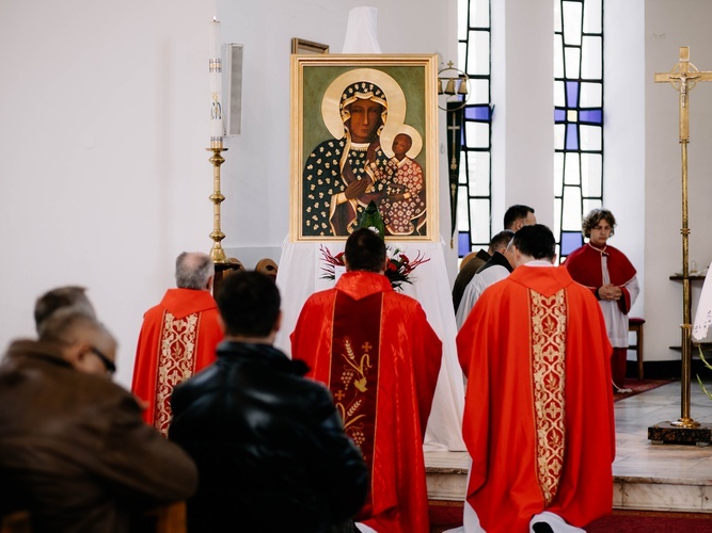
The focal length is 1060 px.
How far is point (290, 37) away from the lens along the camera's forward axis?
8.61 metres

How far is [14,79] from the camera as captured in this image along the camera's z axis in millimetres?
7132

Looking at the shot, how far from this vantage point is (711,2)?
39.2 feet

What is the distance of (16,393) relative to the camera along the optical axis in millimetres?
2443

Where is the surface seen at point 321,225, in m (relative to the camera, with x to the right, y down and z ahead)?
(-0.22, -0.27, 6.84)

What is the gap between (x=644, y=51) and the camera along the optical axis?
472 inches

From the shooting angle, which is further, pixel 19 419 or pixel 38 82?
pixel 38 82

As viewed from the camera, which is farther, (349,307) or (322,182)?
(322,182)

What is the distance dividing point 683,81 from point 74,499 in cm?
577

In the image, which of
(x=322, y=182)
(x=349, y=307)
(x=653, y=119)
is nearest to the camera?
(x=349, y=307)

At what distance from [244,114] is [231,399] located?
5599 mm

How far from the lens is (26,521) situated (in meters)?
2.33

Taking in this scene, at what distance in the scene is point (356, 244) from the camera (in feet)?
17.0

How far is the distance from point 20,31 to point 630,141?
294 inches

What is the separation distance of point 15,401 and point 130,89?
17.4 feet

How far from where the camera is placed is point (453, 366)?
22.3 ft

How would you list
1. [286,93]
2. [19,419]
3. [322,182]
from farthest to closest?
1. [286,93]
2. [322,182]
3. [19,419]

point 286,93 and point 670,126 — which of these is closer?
point 286,93

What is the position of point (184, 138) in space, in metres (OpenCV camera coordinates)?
(-1.23, -0.92, 7.55)

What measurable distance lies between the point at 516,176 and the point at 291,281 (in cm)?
603

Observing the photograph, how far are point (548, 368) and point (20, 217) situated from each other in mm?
3772

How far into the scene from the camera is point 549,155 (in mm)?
12361

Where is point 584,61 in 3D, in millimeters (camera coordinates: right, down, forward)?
(2811, -2529, 13001)
